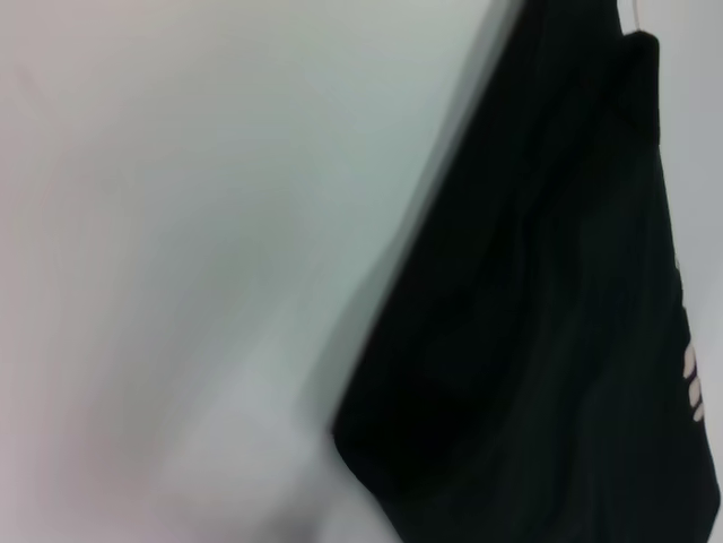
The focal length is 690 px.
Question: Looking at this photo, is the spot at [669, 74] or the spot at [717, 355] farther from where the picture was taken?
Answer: The spot at [717, 355].

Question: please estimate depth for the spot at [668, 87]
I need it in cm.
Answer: Roughly 38.6 cm.

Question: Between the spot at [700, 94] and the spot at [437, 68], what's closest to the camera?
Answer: The spot at [437, 68].

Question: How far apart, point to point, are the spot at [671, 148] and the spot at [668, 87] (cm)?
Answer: Roughly 4.0 cm.

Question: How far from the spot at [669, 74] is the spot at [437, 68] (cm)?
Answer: Roughly 20.7 cm.

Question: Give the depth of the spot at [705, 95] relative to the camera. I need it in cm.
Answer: Roughly 45.2 cm.

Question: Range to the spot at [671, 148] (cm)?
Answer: Roughly 40.9 cm.

